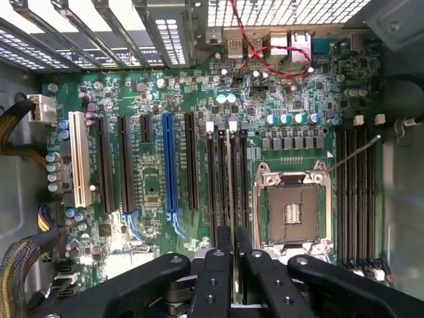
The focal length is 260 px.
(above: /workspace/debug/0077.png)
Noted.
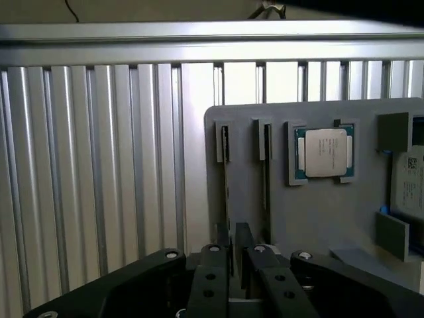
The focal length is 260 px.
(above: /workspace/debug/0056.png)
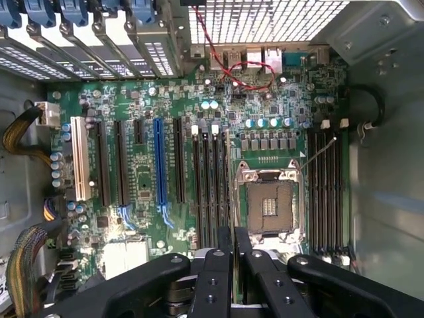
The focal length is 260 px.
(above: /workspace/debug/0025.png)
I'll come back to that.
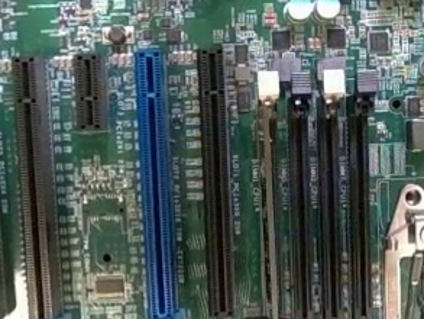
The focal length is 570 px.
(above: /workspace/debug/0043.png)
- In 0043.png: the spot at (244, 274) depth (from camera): 20 centimeters
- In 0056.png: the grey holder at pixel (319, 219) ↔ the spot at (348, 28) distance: 18 centimeters
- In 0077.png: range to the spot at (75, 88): 24 centimeters
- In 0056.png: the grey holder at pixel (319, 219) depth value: 25 centimeters
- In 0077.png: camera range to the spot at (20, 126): 22 centimeters
